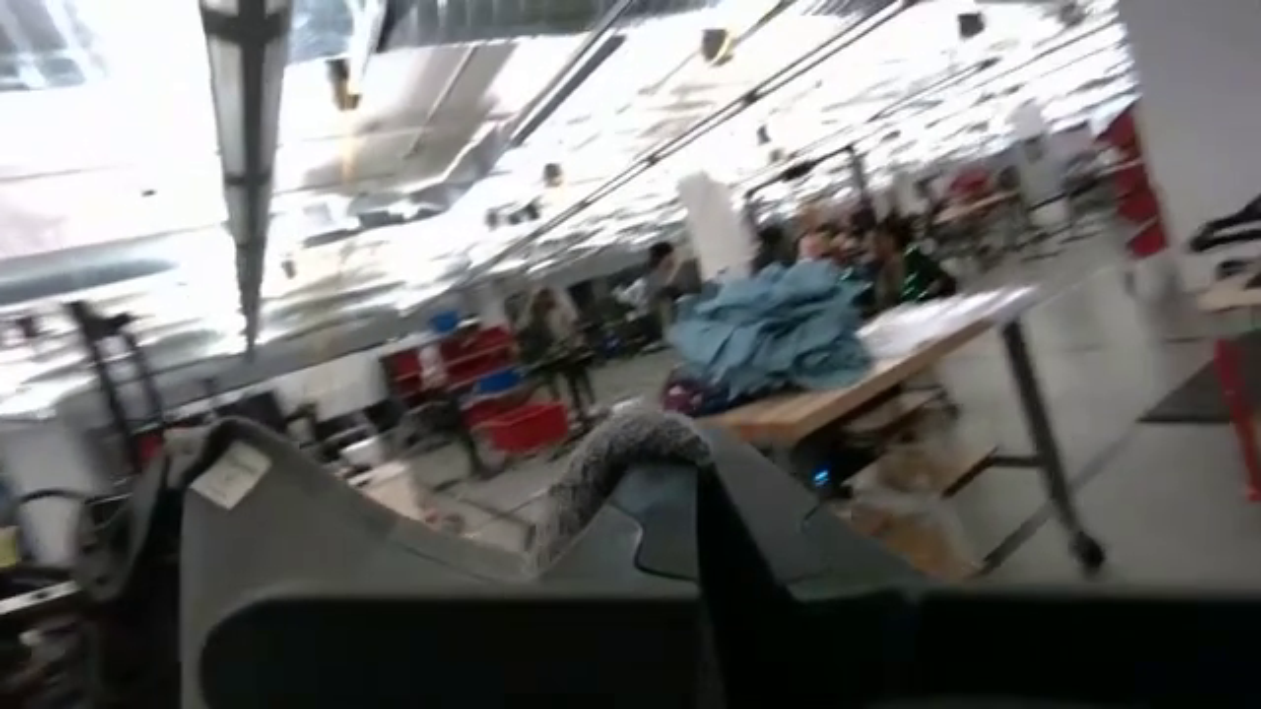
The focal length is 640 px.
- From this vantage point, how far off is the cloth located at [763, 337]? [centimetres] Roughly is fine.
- 180 cm
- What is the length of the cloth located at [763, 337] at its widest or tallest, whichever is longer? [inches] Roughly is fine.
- 22 in
